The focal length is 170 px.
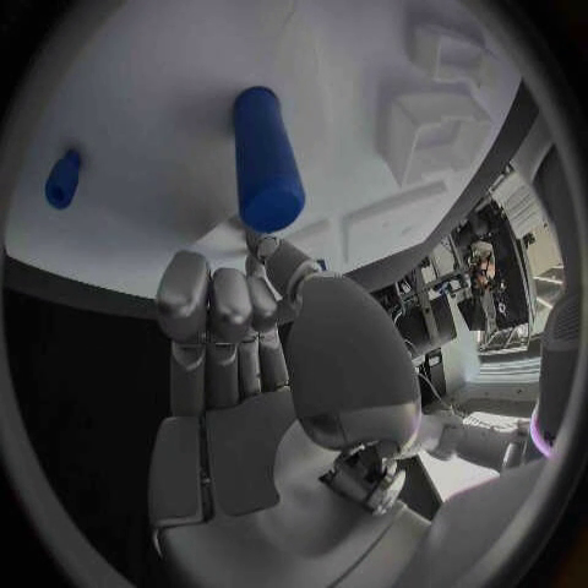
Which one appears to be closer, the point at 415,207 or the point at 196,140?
the point at 196,140

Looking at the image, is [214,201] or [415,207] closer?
[214,201]

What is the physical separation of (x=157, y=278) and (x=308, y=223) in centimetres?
15.7

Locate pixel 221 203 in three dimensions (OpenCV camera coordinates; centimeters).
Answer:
(-4.3, -4.5, 9.4)

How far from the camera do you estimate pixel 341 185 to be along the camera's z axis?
107mm

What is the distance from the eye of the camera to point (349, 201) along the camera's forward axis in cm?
12.4

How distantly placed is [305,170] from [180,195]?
7.5 centimetres

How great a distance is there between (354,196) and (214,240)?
11.7cm

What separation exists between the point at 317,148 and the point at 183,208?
8.6 centimetres

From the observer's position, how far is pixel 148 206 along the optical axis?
0.072m

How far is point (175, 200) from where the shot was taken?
3.08 inches

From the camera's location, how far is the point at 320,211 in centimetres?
12.8

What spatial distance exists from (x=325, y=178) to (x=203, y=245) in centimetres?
10.2

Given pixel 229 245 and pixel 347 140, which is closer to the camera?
pixel 347 140

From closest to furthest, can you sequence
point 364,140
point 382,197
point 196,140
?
point 196,140, point 364,140, point 382,197

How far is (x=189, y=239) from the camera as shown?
11.2cm

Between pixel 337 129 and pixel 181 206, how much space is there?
9.6 cm

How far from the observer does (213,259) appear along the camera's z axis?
0.474 ft

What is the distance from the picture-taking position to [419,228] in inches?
7.10

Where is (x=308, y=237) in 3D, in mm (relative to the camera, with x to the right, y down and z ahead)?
(17, -40, 143)

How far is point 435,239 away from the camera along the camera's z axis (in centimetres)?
26.4

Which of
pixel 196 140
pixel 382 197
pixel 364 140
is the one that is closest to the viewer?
pixel 196 140

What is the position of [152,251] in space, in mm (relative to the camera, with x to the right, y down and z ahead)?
(-111, -27, 106)
